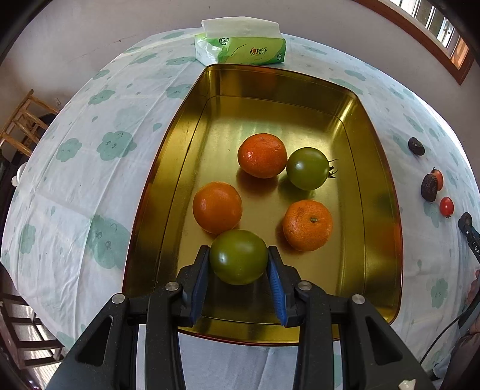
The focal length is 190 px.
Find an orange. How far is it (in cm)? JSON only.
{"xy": [262, 153], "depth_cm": 13.6}
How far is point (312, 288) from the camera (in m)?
0.073
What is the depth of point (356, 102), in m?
0.156
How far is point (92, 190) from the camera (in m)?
0.153
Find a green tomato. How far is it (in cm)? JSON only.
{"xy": [239, 255], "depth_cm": 10.1}
